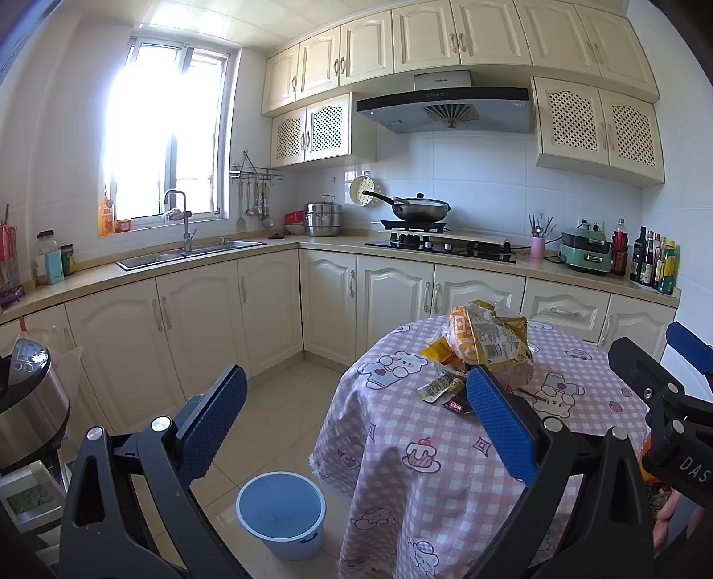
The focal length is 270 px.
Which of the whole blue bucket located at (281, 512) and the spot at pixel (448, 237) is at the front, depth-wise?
the whole blue bucket located at (281, 512)
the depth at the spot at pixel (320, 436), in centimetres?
approx. 55.3 cm
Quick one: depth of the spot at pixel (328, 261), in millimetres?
approx. 1481 mm
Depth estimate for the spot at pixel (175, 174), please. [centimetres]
approx. 137.6 cm
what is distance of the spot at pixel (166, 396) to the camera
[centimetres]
approx. 96.2 cm
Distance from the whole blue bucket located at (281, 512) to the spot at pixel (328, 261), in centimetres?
approx. 120.9 cm
